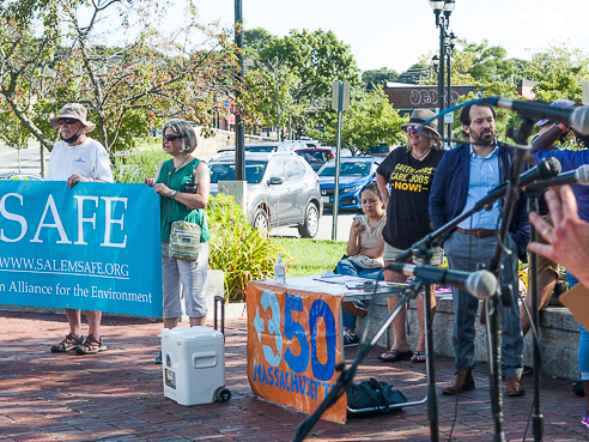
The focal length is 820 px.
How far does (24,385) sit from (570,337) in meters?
4.24

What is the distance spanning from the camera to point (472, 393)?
5932 millimetres

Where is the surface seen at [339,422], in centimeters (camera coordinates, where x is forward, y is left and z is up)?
(515, -28, -127)

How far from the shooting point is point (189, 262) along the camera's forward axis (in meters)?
6.71

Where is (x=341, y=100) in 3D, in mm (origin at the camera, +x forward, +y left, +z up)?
(14960, -865, 2211)

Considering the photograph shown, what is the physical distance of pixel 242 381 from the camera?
6543 mm

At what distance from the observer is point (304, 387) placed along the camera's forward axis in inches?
211

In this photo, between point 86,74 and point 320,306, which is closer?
point 320,306

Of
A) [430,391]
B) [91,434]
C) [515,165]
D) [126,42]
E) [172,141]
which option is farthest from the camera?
[126,42]

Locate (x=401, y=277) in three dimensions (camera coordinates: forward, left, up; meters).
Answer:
(6.81, -0.89, -0.47)

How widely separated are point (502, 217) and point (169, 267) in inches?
196

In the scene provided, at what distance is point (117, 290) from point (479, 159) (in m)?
3.56

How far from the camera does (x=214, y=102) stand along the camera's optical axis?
12825 millimetres

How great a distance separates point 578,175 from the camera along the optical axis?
92.1 inches

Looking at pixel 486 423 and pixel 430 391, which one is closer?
pixel 430 391

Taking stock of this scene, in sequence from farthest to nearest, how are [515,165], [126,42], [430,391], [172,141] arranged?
[126,42] → [172,141] → [430,391] → [515,165]

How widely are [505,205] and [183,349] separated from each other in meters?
3.88

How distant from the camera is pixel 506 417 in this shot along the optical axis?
5.31 m

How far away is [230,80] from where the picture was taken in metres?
13.1

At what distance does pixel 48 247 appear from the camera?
793 cm

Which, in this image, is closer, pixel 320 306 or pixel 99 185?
pixel 320 306

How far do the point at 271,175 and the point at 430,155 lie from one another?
34.5ft

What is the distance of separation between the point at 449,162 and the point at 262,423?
2276 mm
